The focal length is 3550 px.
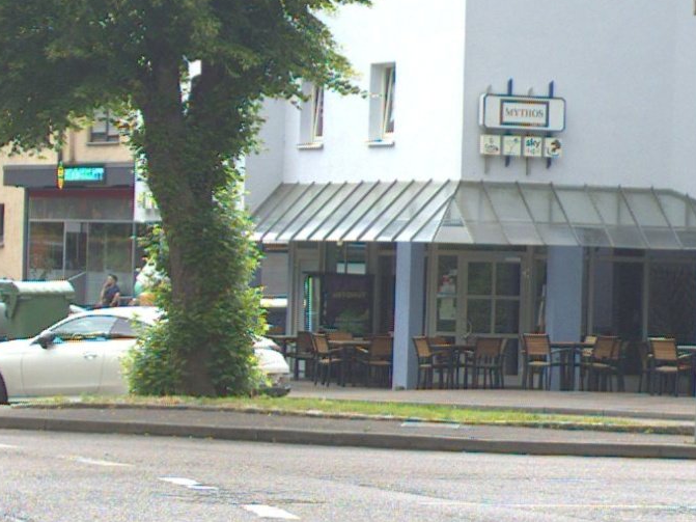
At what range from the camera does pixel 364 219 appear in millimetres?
59792

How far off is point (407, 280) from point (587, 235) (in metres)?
6.88

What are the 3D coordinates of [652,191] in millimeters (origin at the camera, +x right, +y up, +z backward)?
(4976, 1127, -57935)

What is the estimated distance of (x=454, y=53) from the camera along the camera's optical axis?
58158 mm

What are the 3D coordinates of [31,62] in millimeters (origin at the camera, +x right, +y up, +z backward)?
(-3511, 2180, -39621)

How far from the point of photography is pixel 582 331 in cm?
5766

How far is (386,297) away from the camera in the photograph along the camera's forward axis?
209 ft

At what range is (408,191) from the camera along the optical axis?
5914 centimetres

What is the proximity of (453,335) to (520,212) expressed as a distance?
8.73ft

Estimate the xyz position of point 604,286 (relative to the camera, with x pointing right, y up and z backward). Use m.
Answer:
(4.17, -0.42, -57.77)

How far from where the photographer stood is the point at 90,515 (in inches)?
843

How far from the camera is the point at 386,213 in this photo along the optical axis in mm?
58345

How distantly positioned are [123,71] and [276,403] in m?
4.29

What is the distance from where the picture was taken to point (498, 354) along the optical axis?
61.8m

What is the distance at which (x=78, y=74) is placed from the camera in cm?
3862

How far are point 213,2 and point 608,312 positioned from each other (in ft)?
70.7
